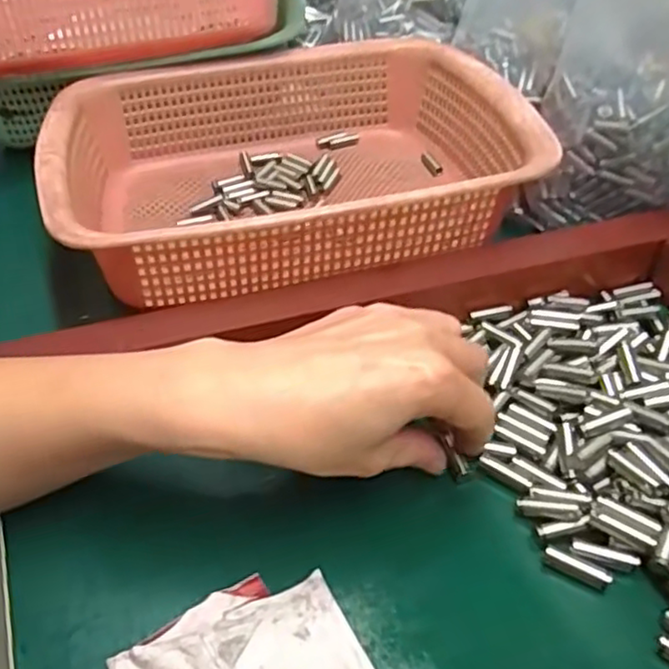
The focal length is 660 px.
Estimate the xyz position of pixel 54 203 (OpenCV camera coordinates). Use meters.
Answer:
(-0.149, -0.070, 0.335)

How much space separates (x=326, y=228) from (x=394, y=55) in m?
0.225

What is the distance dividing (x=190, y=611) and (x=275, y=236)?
0.610 ft

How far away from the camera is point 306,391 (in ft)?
0.807

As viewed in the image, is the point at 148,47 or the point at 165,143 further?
the point at 165,143

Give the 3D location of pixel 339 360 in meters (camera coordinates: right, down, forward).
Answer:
(0.001, 0.009, 0.254)

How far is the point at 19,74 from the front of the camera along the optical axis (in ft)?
1.493

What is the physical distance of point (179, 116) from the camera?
49.2 cm

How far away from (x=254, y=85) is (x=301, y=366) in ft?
1.054

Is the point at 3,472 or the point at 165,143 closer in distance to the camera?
the point at 3,472

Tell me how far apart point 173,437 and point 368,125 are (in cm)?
37.2

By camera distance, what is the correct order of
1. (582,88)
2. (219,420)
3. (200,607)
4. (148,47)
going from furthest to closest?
(148,47)
(582,88)
(200,607)
(219,420)

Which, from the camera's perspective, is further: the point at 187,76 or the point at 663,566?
the point at 187,76

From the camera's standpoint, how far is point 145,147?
0.495 m

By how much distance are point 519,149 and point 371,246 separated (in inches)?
4.22

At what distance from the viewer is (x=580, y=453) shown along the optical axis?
0.307 m

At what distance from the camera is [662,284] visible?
0.407 metres

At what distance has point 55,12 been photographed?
0.426 metres

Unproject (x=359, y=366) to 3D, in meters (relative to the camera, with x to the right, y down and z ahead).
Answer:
(0.008, 0.011, 0.253)

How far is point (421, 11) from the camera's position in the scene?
1.707 feet

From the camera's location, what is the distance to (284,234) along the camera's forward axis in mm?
352

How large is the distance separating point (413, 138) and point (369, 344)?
309 millimetres

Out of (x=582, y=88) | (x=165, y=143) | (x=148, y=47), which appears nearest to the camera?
(x=582, y=88)
